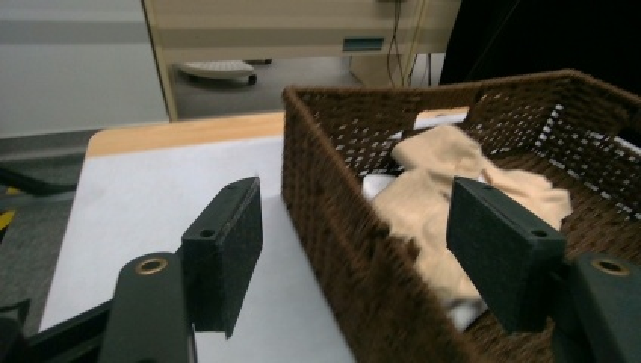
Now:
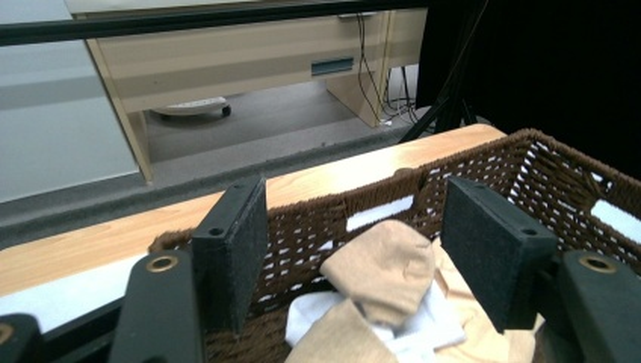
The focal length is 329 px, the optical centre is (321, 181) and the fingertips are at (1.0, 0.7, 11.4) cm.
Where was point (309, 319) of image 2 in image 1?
[379, 190]
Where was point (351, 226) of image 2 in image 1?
[417, 125]
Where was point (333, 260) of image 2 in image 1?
[403, 144]
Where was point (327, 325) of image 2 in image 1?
[402, 181]
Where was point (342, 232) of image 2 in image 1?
[411, 125]
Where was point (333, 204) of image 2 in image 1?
[411, 95]
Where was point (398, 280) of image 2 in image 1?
[452, 170]
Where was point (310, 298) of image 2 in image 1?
[379, 177]
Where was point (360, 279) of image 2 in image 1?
[424, 161]
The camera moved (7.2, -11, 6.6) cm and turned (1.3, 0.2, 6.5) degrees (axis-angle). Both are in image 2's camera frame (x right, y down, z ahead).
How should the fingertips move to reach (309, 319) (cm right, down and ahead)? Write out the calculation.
In image 1: (379, 190)
Lens distortion: small
Corrected for the turn = (379, 190) rotated by (-1.3, -0.2, -6.5) degrees = (379, 191)
Shift in y = 191 - 319 = -128 px
Pixels from centre = 191 - 181 = 10 px
Depth = (focal length * move down - pixels from centre * move ahead) / shift = (329 * (-11) - 10 * 6.6) / (-128) = (-3619 - 66) / (-128) = -3685 / (-128) = 28.8 cm
Right of the camera = (x - centre x) * depth / focal length = (309 - 321) * 28.8 / 329 = -1.1 cm
Down from the camera = (y - centre y) * depth / focal length = (319 - 181) * 28.8 / 329 = 12.1 cm
From the fingertips = (right, down, depth) - fingertips = (-1.1, 12.1, 28.8) - (1.0, 0.7, 11.4) = (-2.1, 11.4, 17.4) cm
Between the fingers? no
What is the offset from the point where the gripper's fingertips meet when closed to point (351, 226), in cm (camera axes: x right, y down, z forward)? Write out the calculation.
In image 1: (417, 125)
Lens distortion: small
Corrected for the turn = (417, 125) rotated by (-1.3, -0.2, -6.5) degrees = (409, 122)
Shift in y = 122 - 226 = -104 px
Pixels from centre = 122 - 181 = -59 px
Depth = (focal length * move down - pixels from centre * move ahead) / shift = (329 * (-11) - (-59) * 6.6) / (-104) = (-3619 - (-389.4)) / (-104) = -3229.6 / (-104) = 31.1 cm
Right of the camera = (x - centre x) * depth / focal length = (351 - 321) * 31.1 / 329 = 2.8 cm
Down from the camera = (y - centre y) * depth / focal length = (226 - 181) * 31.1 / 329 = 4.3 cm
From the fingertips = (right, down, depth) - fingertips = (2.8, 4.3, 31.1) - (1.0, 0.7, 11.4) = (1.8, 3.6, 19.7) cm
Between the fingers? no
